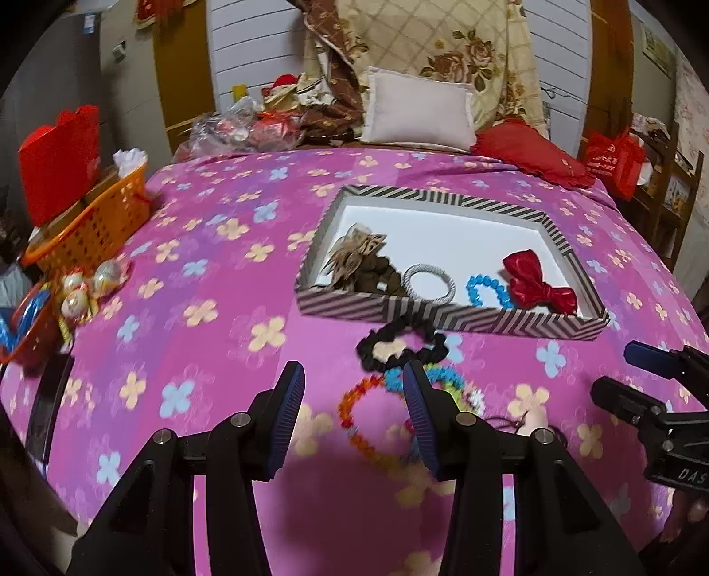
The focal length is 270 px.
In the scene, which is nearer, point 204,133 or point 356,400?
point 356,400

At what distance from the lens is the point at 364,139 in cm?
80.8

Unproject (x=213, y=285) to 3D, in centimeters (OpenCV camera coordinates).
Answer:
(-16.5, -1.4, 28.8)

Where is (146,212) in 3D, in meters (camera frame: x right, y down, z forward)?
(-0.438, -0.178, 0.427)

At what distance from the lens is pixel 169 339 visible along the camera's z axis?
9.20 inches

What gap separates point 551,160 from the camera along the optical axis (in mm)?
561

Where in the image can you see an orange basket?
(100,222)

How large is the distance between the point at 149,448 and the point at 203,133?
91.3 centimetres

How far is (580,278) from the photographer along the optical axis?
251 millimetres

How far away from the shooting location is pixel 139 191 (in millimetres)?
385

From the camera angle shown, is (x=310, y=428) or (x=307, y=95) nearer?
(x=310, y=428)

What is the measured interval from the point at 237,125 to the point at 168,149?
0.640 m

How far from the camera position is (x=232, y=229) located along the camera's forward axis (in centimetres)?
36.1

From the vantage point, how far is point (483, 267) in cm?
29.8

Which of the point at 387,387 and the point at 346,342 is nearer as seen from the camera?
the point at 387,387

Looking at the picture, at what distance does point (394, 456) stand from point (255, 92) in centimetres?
131.0

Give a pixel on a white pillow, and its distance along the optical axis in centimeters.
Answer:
[417,111], 75.7 centimeters

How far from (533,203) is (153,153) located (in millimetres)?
1694

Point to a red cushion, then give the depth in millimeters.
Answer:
(530, 155), 594 millimeters

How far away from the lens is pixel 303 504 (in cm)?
14.0
